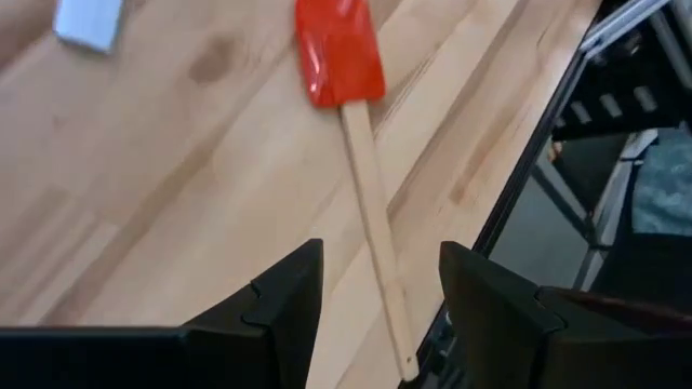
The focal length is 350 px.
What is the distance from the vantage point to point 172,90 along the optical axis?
0.20 metres

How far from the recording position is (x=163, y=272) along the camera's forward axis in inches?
8.02

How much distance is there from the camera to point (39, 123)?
0.581 ft

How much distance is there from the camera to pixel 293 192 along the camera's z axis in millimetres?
240

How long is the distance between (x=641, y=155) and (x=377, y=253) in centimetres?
244.3

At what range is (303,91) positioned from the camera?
9.55 inches

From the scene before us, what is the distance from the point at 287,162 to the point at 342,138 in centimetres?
4.6

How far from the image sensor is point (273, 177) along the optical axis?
9.17 inches

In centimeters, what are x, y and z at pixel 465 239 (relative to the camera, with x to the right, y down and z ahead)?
(10.5, 3.7, 31.3)

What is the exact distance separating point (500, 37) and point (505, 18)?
0.02 meters

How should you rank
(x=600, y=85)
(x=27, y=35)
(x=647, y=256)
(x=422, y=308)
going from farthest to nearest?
(x=647, y=256)
(x=600, y=85)
(x=422, y=308)
(x=27, y=35)

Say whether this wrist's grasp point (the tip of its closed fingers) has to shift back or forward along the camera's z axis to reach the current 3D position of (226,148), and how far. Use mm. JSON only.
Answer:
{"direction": "forward", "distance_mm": 110}

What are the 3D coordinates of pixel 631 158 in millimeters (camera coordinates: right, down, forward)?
(1701, -239, 2077)

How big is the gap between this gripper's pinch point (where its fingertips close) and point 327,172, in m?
0.15

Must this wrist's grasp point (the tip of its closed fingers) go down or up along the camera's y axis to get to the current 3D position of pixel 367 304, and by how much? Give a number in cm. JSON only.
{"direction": "down", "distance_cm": 6.2}

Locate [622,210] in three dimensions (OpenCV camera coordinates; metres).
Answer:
(1.580, 0.070, 1.999)

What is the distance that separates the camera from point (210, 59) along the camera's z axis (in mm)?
215

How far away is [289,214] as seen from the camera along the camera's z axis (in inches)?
9.38

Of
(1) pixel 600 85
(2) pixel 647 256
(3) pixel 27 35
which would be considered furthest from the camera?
(2) pixel 647 256

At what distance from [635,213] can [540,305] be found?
8.027ft

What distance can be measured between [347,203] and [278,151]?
6.3cm

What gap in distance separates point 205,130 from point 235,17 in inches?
2.96

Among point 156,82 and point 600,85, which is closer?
point 156,82

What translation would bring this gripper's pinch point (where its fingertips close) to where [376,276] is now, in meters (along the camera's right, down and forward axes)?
(0.012, 0.041, 0.161)

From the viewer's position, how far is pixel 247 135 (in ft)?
0.74

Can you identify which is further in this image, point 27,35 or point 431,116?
point 431,116

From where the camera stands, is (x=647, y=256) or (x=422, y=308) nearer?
(x=422, y=308)
